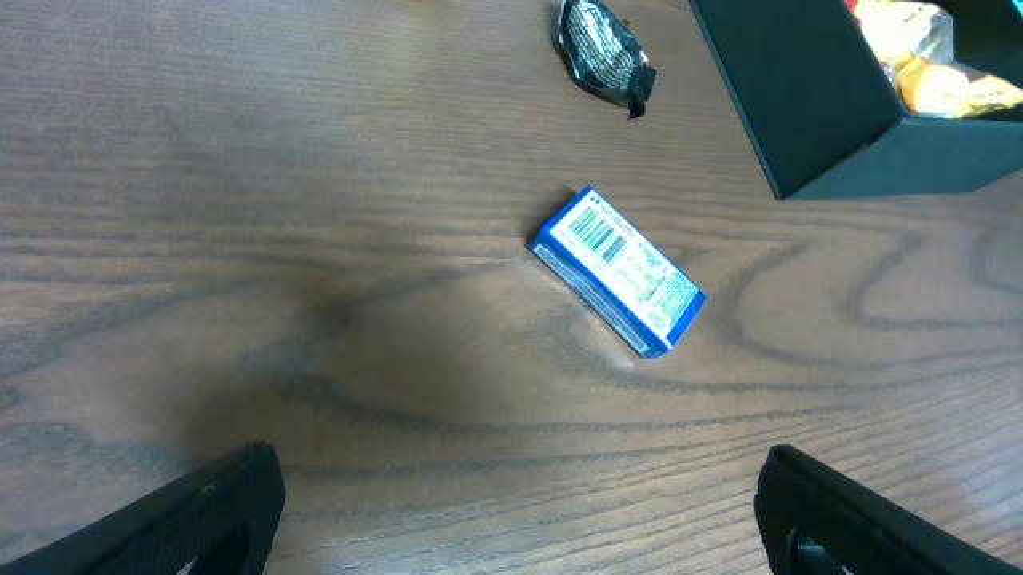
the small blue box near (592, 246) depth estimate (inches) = 9
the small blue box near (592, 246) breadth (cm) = 4
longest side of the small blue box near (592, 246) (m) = 0.08
